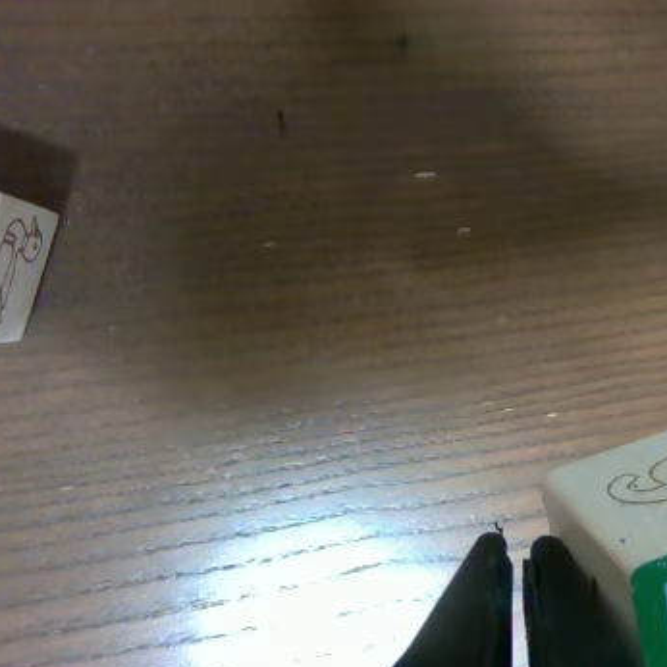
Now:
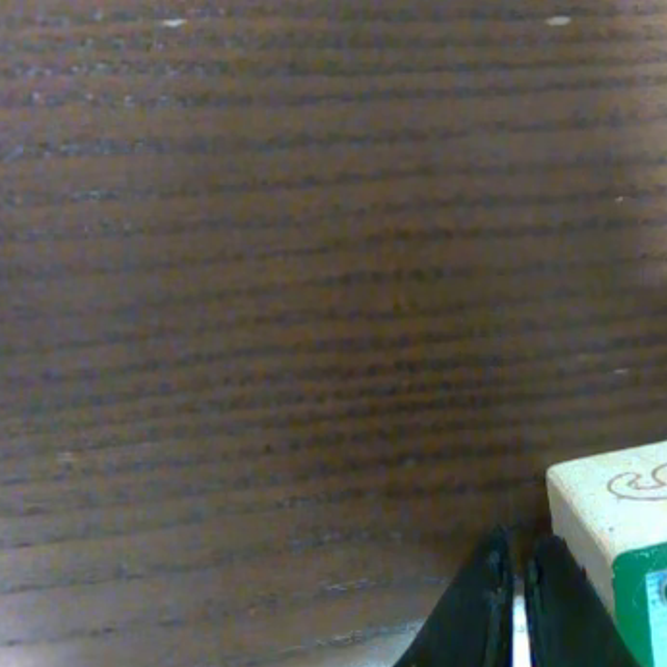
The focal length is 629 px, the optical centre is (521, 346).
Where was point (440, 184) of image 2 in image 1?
[406, 315]
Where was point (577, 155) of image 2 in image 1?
[477, 296]
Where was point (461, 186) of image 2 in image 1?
[417, 316]
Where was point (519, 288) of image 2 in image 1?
[449, 367]
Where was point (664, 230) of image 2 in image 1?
[526, 332]
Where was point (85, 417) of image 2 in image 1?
[220, 448]
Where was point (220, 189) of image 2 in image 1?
[292, 325]
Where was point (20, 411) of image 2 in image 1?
[187, 446]
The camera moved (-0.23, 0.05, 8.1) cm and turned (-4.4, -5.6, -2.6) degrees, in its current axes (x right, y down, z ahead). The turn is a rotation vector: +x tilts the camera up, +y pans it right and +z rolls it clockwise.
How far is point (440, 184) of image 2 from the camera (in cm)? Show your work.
Same point in image 1: (406, 315)
Lens distortion: small
Corrected for the turn = (406, 315) rotated by (4.4, 5.6, 2.6) degrees = (471, 263)
Shift in y = 263 − 184 = 79 px
Pixels from centre = 263 − 346 = -83 px
Depth = (focal length × move down − pixels from centre × move ahead) / shift = (629 × 0.05 − (-83) × 8.1) / 79 = (31.45 − (-672.3)) / 79 = 703.75 / 79 = 8.9 cm
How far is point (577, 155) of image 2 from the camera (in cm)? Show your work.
Same point in image 1: (477, 296)
Lens distortion: small
Corrected for the turn = (477, 296) rotated by (4.4, 5.6, 2.6) degrees = (542, 247)
Shift in y = 247 − 155 = 92 px
Pixels from centre = 247 − 346 = -99 px
Depth = (focal length × move down − pixels from centre × move ahead) / shift = (629 × 0.05 − (-99) × 8.1) / 92 = (31.45 − (-801.9)) / 92 = 833.35 / 92 = 9.1 cm
